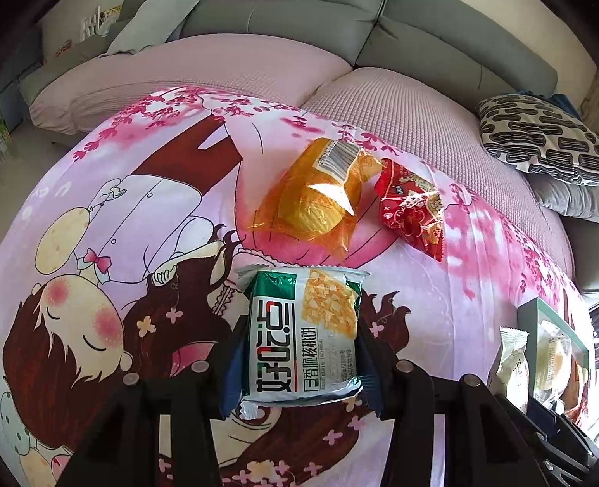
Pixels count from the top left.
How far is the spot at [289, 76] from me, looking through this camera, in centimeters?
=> 39.7
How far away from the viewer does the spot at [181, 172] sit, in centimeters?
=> 17.1
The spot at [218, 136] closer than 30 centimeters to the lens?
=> yes
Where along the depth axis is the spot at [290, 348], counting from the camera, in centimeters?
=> 9.3
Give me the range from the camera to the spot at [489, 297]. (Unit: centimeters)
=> 17.5
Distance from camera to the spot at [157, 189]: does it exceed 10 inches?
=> no
